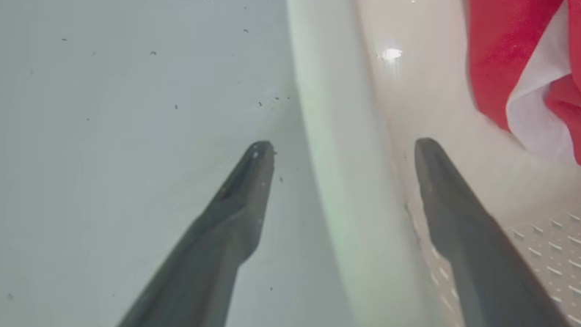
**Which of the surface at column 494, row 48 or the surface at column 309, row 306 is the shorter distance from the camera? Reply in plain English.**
The surface at column 494, row 48 is nearer.

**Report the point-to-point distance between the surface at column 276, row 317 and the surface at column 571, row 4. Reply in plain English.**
25.5 cm or so.

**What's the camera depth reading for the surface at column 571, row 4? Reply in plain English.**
The camera is 14.5 cm from the surface at column 571, row 4.

